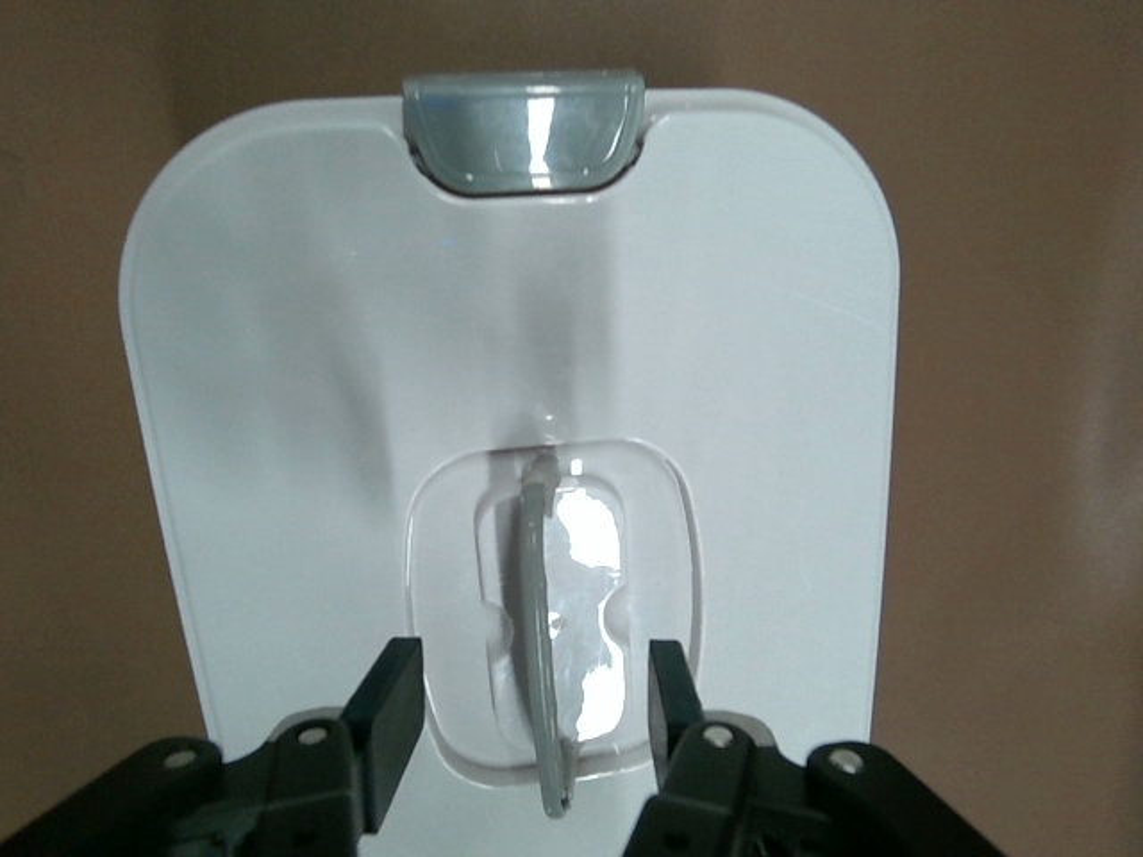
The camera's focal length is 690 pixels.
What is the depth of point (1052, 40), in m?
0.36
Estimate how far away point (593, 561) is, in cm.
22.5
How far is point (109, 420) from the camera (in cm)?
33.8
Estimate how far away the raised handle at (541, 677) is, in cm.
21.4
